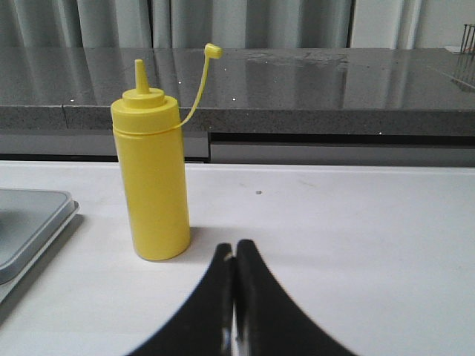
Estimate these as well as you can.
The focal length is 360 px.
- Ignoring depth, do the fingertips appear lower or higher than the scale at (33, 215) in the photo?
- In the photo, the fingertips appear lower than the scale at (33, 215).
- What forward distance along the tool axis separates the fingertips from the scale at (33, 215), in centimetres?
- Roughly 26.5 cm ahead of the tips.
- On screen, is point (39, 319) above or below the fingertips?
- In the photo, point (39, 319) is below the fingertips.
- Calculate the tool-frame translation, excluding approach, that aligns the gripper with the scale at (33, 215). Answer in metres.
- Move the gripper 0.228 m to the left and 0.120 m down.
